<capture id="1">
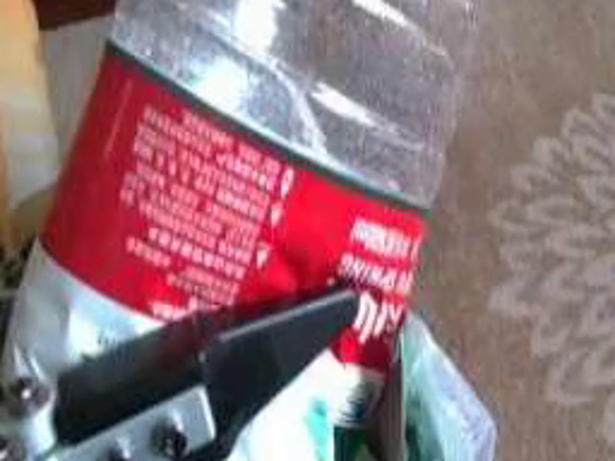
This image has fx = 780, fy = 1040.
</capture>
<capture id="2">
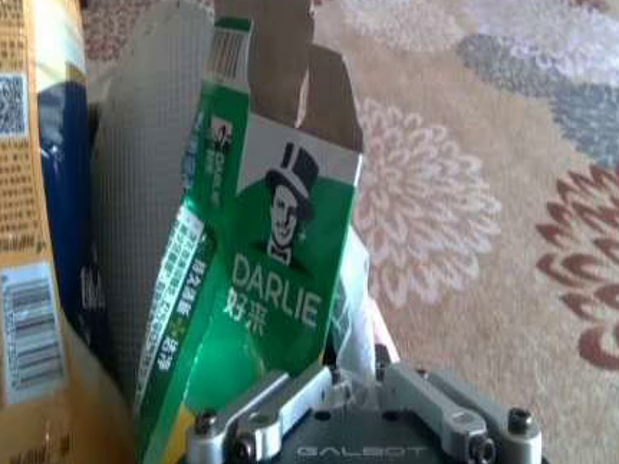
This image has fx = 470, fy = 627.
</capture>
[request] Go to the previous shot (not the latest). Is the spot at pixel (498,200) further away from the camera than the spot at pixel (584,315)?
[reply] yes
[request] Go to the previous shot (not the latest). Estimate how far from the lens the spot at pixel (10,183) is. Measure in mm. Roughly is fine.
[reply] 206
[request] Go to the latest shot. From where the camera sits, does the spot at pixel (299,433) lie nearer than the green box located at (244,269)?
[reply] yes
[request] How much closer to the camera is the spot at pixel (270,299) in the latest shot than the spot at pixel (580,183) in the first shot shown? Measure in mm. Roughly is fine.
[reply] 618
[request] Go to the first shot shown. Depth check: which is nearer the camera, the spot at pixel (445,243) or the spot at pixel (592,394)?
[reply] spot at pixel (592,394)
